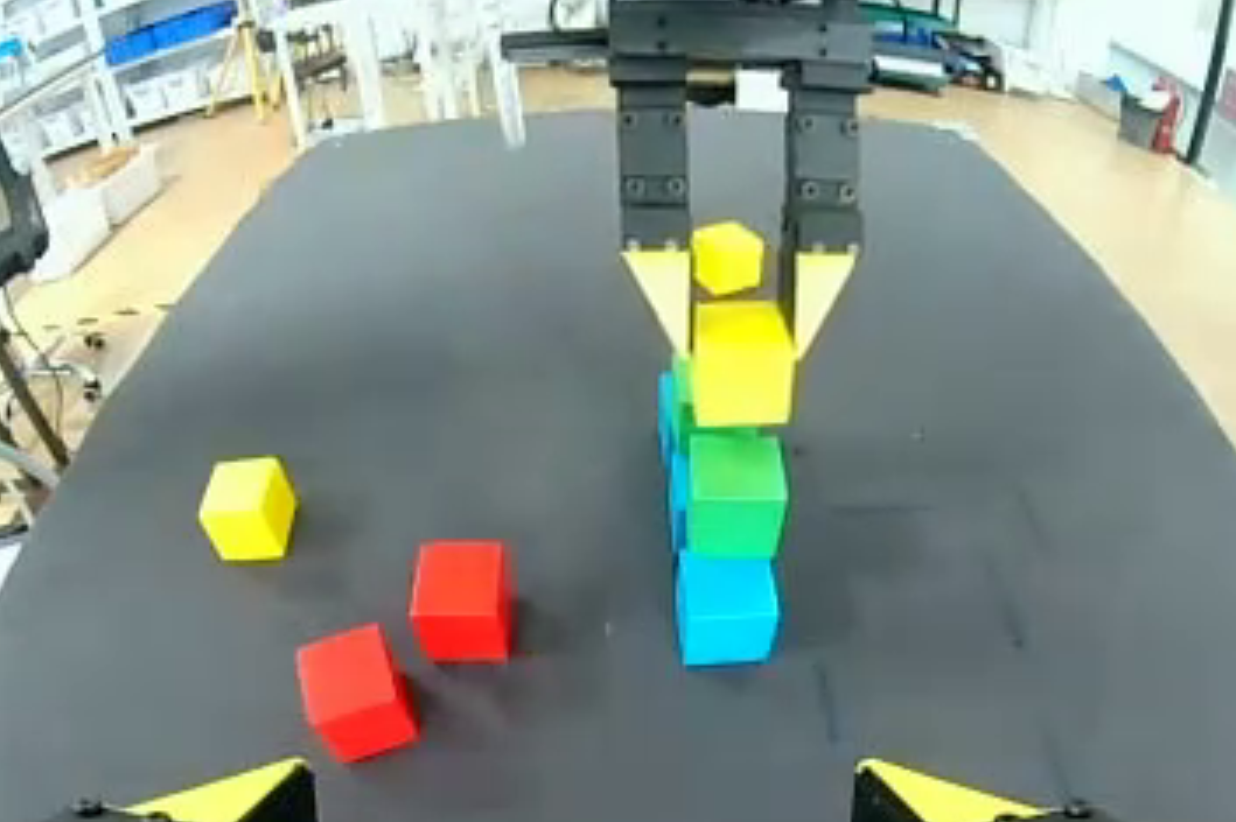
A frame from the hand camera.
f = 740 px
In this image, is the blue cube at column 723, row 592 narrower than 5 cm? yes
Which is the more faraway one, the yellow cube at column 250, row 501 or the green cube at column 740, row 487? the yellow cube
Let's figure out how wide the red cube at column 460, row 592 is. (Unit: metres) about 0.033 m
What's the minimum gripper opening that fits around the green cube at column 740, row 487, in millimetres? about 30 mm
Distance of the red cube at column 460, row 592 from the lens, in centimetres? about 24.2 cm
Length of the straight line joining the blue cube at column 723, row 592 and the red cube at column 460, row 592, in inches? about 3.4 in
